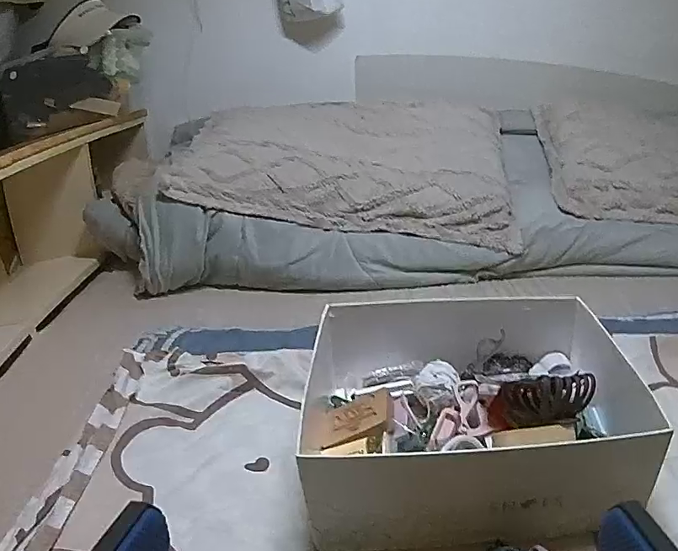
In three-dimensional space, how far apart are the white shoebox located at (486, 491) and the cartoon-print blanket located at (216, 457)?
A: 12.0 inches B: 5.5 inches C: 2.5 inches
A: 12.0 inches
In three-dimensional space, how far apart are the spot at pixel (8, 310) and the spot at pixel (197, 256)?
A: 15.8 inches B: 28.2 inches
A: 15.8 inches
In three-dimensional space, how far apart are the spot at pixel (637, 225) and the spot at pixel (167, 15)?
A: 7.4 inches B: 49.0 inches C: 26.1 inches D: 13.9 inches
B: 49.0 inches
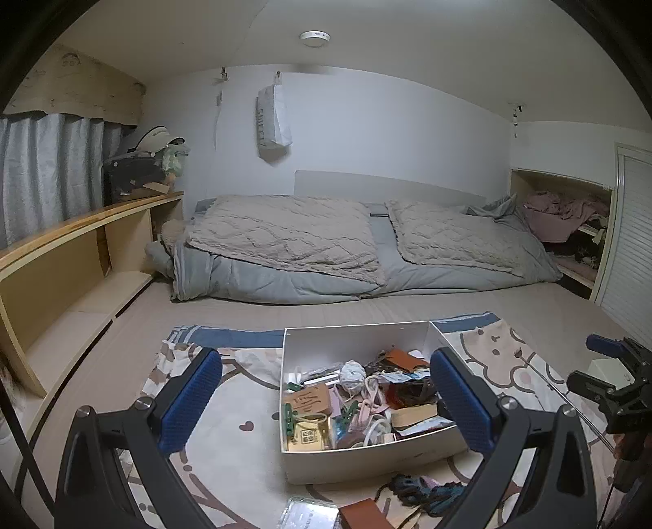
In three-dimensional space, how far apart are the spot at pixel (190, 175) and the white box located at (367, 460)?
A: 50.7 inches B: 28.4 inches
A: 50.7 inches
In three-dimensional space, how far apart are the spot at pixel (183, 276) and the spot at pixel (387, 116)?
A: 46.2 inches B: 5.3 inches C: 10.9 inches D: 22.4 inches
A: 46.2 inches
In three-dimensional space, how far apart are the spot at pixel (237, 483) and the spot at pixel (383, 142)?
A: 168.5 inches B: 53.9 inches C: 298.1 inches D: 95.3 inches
B: 53.9 inches
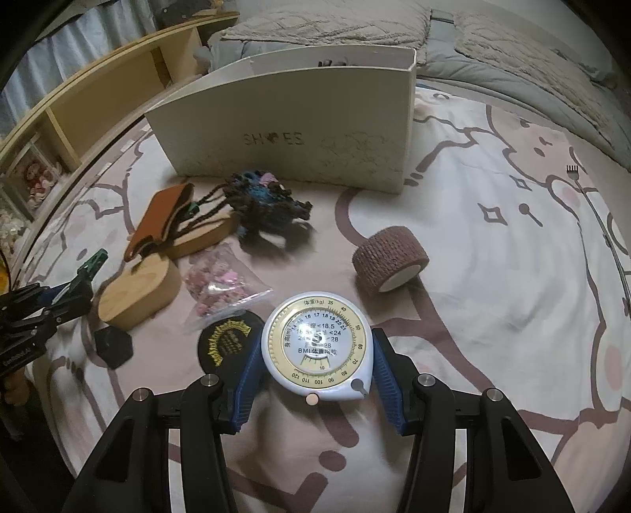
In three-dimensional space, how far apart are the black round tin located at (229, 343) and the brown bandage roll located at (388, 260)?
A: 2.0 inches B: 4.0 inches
B: 4.0 inches
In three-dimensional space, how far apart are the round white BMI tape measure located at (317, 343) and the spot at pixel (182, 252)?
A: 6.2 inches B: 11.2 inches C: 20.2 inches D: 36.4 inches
A: 6.2 inches
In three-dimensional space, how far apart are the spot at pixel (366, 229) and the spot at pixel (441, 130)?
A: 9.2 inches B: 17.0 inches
A: 9.2 inches
